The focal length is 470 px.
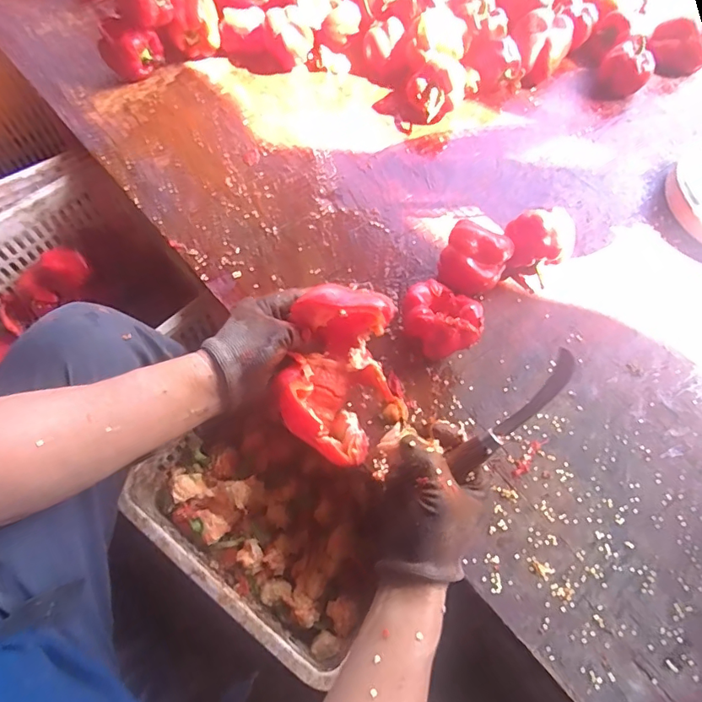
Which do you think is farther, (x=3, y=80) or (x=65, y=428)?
(x=3, y=80)

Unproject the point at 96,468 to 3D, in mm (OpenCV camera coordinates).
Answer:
(-202, 93, 375)

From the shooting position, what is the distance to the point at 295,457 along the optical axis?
2.212 feet

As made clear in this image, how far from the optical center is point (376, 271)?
640 millimetres

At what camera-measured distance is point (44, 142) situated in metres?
1.073

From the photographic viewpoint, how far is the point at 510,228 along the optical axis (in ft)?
2.010

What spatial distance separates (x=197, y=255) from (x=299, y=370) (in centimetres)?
30.8

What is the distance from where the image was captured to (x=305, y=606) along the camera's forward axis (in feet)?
1.982

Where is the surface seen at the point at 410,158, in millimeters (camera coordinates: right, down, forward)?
(93, -302, 741)

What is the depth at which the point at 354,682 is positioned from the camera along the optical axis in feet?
1.079

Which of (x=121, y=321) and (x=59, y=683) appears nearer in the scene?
(x=59, y=683)

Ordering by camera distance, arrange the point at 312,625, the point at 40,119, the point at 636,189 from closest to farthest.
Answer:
the point at 312,625
the point at 636,189
the point at 40,119

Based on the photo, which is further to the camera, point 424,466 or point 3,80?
point 3,80

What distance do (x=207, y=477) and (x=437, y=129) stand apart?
64.9 cm

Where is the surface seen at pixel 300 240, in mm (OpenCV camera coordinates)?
(-70, -154, 661)

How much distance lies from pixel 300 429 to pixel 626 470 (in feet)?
1.244

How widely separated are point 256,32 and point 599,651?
0.971 m

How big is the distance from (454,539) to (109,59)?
89.2 centimetres

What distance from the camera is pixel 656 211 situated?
0.706m

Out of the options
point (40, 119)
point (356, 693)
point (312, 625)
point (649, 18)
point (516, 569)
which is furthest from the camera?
point (40, 119)

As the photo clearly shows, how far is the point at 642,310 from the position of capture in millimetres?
628

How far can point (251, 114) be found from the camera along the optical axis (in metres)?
0.768

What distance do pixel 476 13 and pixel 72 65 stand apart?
0.709m
